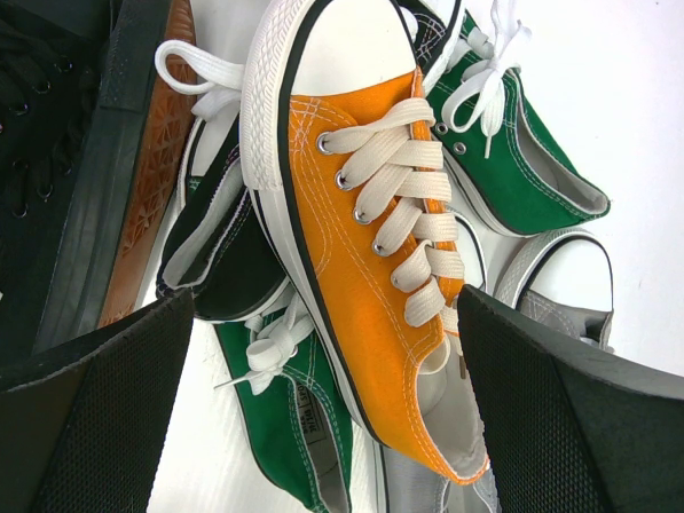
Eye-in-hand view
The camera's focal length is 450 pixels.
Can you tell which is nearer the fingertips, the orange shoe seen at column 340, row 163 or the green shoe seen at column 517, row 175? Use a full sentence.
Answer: The jaws are nearer to one of the orange shoe seen at column 340, row 163 and the green shoe seen at column 517, row 175, namely the orange shoe.
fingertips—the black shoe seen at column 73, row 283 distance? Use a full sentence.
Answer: The Euclidean distance from the gripper fingertips to the black shoe seen at column 73, row 283 is 0.129 meters.
